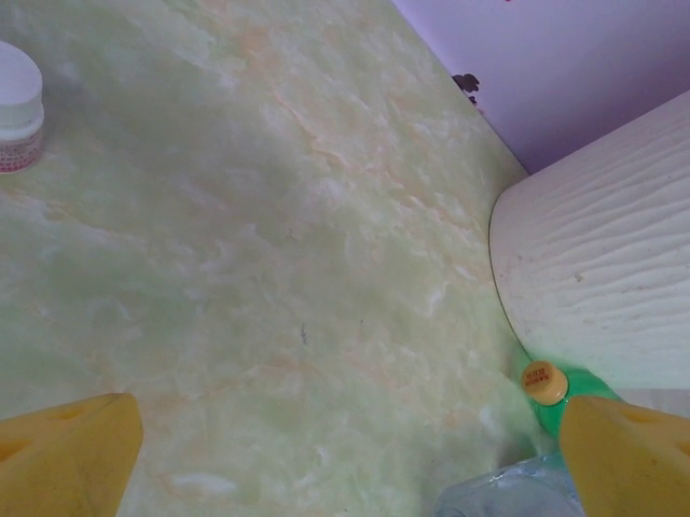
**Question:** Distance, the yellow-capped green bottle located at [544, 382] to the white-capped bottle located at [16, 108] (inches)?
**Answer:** Best guess: 13.7 in.

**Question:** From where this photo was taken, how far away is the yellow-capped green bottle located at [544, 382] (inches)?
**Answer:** Depth: 12.5 in.

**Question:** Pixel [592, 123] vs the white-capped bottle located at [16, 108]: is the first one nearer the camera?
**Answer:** no

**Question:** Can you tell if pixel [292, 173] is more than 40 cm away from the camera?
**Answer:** no

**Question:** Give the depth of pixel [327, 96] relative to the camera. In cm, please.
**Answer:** About 31.6 cm.

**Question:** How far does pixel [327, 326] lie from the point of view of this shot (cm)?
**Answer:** 25.5 cm.

